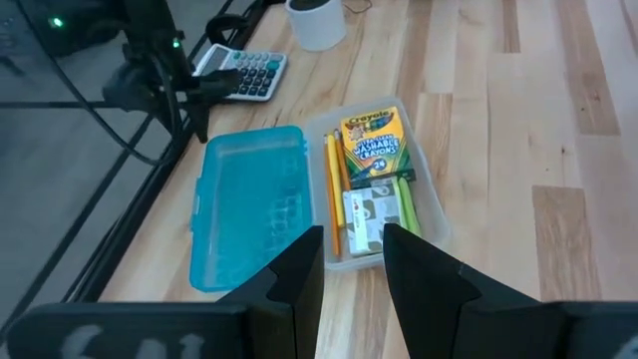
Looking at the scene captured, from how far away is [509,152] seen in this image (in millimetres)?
382

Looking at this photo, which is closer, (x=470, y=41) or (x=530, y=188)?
(x=530, y=188)

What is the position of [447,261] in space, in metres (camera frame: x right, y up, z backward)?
(0.029, -0.019, -0.076)

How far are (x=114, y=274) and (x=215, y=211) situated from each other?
0.508ft

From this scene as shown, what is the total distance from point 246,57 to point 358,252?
44.0cm

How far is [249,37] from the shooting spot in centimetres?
67.9

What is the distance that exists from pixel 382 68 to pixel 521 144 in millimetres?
242

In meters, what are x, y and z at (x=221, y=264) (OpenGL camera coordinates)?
(-0.121, -0.099, -0.390)

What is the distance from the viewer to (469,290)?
0.06 meters

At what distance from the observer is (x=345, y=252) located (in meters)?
0.36

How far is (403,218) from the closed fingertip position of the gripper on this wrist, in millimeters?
245

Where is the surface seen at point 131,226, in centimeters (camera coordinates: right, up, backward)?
(-26.8, -6.2, -45.1)

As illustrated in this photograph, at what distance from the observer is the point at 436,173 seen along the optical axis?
391mm

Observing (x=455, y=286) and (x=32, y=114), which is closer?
(x=455, y=286)

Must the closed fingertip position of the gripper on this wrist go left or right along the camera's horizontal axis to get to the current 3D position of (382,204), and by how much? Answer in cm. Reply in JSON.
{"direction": "right", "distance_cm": 5.6}

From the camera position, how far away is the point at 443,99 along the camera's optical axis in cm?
45.4

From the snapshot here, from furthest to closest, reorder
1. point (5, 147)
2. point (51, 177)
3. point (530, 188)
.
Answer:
point (5, 147), point (51, 177), point (530, 188)

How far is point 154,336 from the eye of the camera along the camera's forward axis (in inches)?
1.41

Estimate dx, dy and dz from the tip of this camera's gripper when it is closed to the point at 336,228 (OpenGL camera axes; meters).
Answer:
(0.006, -0.034, -0.266)

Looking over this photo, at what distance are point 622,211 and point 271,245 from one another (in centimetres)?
36.8

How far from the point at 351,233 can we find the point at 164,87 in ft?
0.87

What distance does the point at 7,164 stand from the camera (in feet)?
8.02

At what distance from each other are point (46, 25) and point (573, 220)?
555mm

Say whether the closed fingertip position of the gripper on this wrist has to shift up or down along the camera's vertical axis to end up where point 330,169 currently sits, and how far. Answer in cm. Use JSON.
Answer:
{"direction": "up", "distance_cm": 3.6}

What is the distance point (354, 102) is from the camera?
1.622 feet

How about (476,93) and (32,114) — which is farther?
(32,114)

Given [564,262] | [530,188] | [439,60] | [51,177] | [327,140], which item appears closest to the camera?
[564,262]
